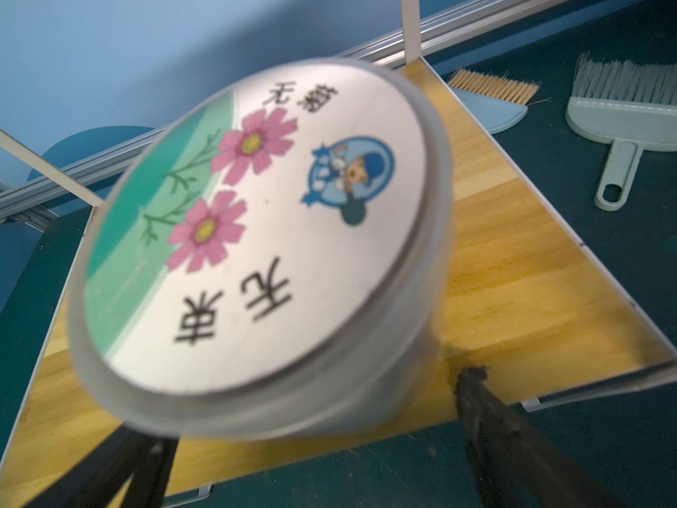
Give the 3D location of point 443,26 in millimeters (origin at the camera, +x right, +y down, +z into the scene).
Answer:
(129, -263, 354)

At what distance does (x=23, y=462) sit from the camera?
135mm

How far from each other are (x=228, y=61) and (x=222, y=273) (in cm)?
42.5

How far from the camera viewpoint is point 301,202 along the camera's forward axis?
2.54 inches

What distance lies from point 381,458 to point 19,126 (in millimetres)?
668

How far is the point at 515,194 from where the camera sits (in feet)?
0.457

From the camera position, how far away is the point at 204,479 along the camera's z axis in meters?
0.120

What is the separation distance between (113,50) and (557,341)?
529 millimetres

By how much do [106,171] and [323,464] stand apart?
51.2 centimetres

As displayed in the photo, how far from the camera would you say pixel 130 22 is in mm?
327

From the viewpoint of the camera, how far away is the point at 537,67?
0.391 m

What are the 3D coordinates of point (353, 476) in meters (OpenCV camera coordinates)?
(0.011, 0.167, 0.239)

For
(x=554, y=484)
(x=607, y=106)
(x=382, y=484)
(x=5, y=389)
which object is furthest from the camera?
(x=5, y=389)

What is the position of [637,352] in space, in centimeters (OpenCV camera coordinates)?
(9.9, 3.0, 10.4)

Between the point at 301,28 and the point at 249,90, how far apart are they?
345 millimetres

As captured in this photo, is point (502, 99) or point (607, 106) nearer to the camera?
point (607, 106)

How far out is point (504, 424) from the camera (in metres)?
0.081

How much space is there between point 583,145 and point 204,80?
479 millimetres

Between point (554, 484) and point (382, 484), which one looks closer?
point (554, 484)

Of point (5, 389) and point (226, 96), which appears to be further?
point (5, 389)

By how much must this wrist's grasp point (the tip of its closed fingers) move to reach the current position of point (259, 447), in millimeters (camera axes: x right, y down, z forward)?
(-26, 29, 24)

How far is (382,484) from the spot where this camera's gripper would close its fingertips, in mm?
186

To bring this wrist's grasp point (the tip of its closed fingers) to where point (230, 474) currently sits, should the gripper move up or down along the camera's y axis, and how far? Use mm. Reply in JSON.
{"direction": "down", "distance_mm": 39}

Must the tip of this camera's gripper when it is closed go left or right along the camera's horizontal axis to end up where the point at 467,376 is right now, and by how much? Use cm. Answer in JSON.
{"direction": "right", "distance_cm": 5.2}

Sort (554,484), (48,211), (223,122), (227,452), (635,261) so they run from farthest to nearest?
1. (48,211)
2. (635,261)
3. (227,452)
4. (223,122)
5. (554,484)

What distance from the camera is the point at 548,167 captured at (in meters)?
0.328

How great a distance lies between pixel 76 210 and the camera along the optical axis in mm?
548
